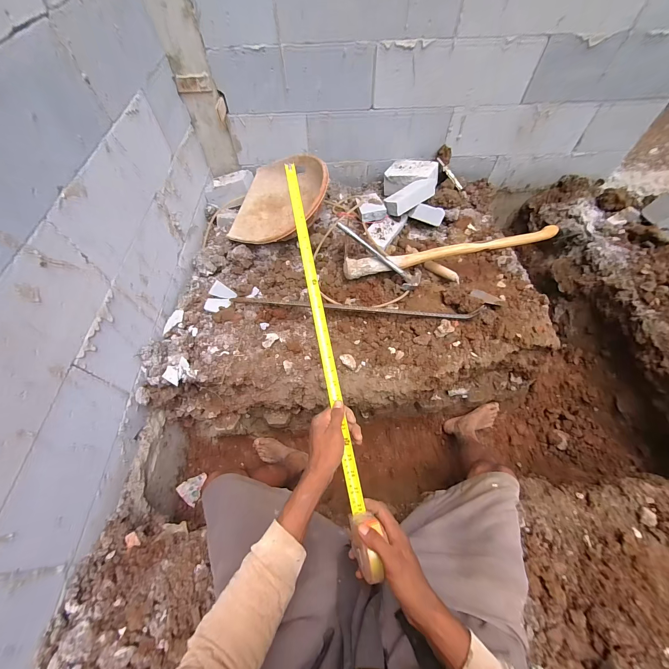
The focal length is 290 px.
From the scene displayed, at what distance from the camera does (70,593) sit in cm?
60.5

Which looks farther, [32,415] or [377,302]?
[377,302]

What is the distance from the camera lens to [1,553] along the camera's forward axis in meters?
0.503

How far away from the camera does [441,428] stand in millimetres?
1140

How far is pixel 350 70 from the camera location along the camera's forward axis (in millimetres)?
1064

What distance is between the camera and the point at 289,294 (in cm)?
103.5

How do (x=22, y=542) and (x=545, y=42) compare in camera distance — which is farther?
(x=545, y=42)

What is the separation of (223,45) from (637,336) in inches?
67.84

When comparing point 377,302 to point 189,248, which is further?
point 189,248

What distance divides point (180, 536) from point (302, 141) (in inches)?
56.27

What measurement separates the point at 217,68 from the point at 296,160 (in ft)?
1.274

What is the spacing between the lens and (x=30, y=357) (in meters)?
0.551

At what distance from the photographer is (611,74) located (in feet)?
3.624

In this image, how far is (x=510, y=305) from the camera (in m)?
0.977

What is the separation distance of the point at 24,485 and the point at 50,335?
0.281 m

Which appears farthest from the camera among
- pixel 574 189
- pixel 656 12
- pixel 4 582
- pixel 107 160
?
pixel 574 189

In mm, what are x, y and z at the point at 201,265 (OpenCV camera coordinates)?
(-514, -267, 1129)

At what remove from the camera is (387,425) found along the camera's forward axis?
45.70 inches

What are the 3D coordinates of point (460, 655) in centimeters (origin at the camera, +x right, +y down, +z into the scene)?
(14.4, 36.7, 33.4)

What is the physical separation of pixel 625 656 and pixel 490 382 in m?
0.670

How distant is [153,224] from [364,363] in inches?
30.91

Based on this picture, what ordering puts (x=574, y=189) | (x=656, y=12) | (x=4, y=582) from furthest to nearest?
(x=574, y=189)
(x=656, y=12)
(x=4, y=582)

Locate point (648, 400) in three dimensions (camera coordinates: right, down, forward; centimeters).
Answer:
(102.0, 21.5, 95.0)
